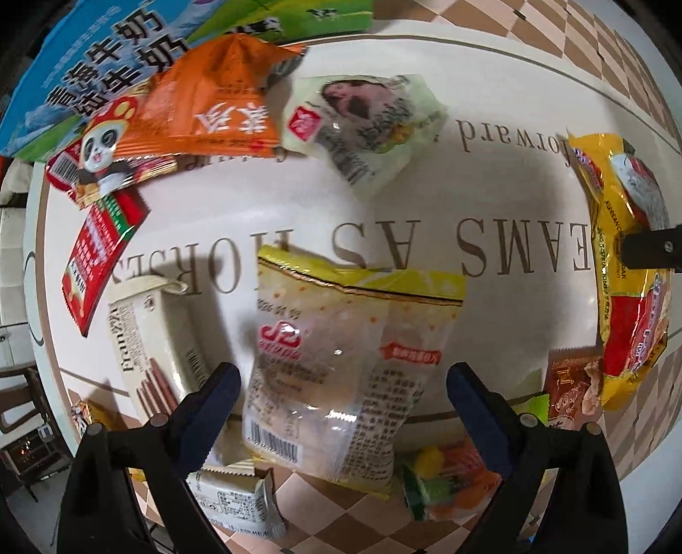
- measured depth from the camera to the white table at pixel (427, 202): 11 cm
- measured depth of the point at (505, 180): 10 cm
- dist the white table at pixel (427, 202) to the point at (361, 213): 3 cm
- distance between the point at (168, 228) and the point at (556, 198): 21 cm
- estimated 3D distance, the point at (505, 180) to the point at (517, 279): 5 cm
